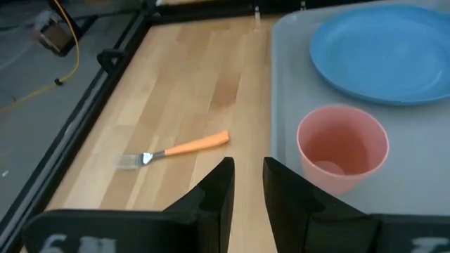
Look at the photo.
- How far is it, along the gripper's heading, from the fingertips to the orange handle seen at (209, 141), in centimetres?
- Roughly 25.2 centimetres ahead of the tips.
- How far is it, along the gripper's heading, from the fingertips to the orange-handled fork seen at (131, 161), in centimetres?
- Roughly 25.8 centimetres ahead of the tips.
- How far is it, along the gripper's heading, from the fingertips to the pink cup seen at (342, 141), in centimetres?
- Roughly 15.2 centimetres ahead of the tips.
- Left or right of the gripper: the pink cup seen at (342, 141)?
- It's right for the pink cup seen at (342, 141).
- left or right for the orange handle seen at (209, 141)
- Hmm, left.
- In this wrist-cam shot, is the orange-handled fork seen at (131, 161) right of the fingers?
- no
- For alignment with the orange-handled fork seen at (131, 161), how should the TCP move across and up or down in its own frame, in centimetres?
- You'd move 17.8 centimetres left and 13.5 centimetres down.
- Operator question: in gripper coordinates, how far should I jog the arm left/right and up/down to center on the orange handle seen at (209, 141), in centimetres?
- Shift 3.9 centimetres left and 9.3 centimetres down.
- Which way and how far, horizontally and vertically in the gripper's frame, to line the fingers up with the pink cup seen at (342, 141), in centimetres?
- Move the gripper 12.7 centimetres right and 5.0 centimetres down.
